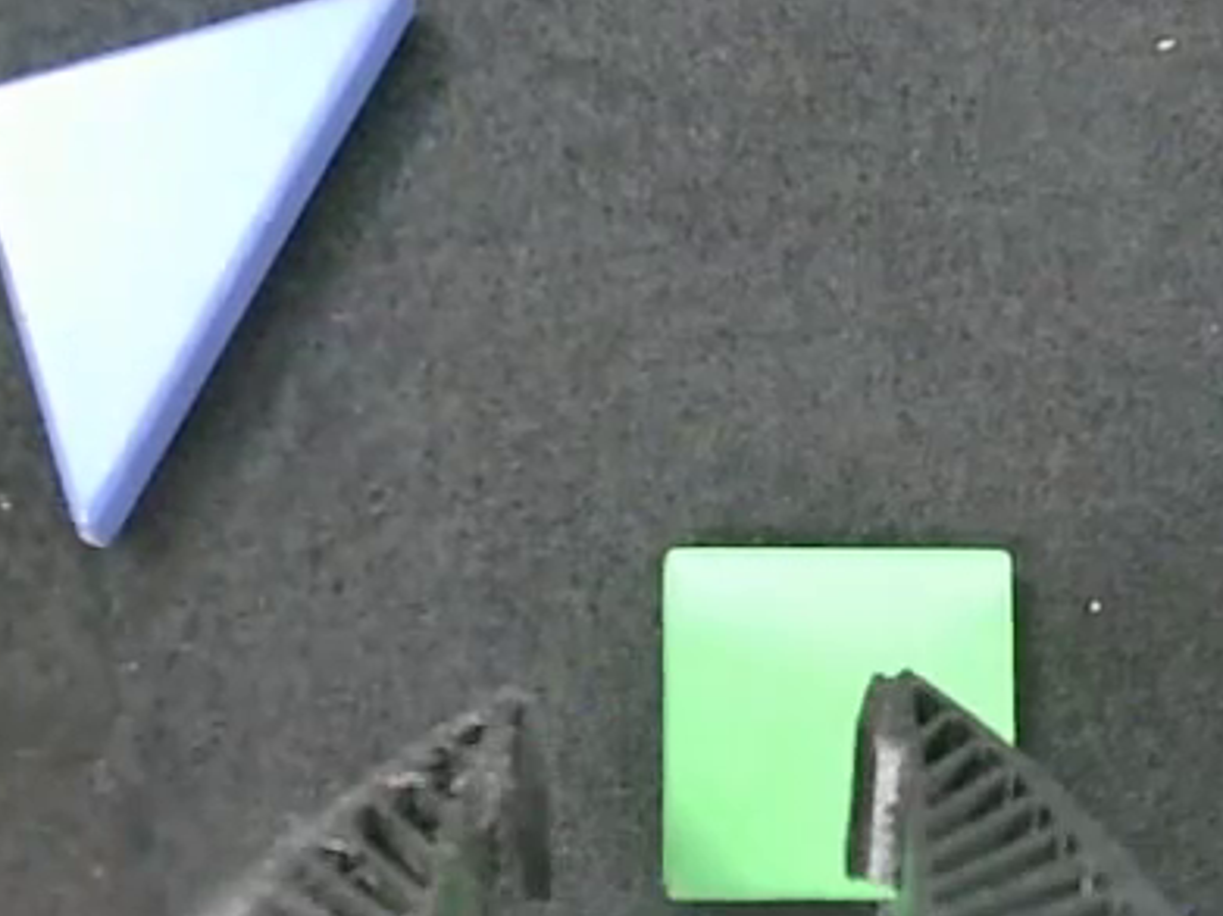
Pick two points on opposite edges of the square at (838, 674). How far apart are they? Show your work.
True span ≈ 3.6 cm
Edge pixels: (838, 548), (838, 901)
Span in pixels = 901 − 548 = 353 px
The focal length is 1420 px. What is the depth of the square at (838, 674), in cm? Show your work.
Depth = focal length × true span / span in pixels = 1420 × 3.6 / 353 = 14.5 cm
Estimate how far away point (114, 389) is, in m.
0.145
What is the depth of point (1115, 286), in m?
0.155
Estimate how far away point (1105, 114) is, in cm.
15.7
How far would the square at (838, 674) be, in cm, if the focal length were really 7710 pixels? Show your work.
Depth = focal length × true span / span in pixels = 7710 × 3.6 / 353 = 78.6 cm
